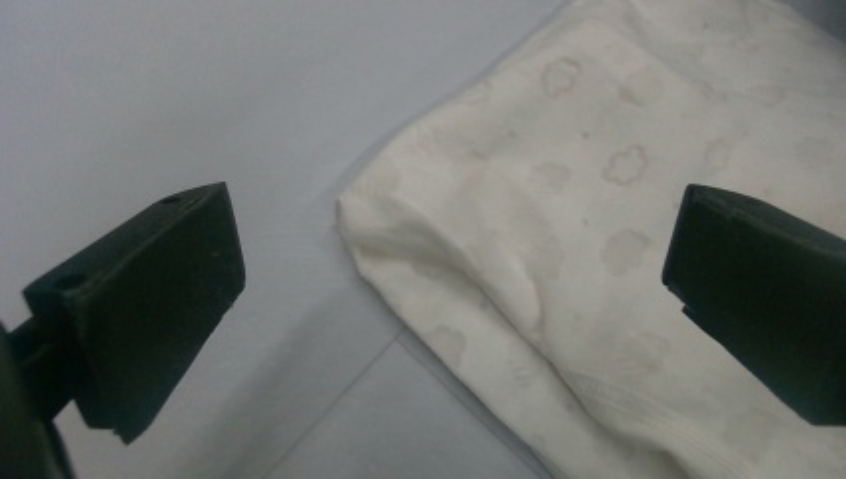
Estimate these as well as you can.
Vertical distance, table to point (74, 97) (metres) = 0.000
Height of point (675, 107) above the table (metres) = 0.025
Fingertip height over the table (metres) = 0.053
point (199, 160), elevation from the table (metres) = 0.000
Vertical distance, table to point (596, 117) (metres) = 0.018
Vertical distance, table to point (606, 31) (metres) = 0.024
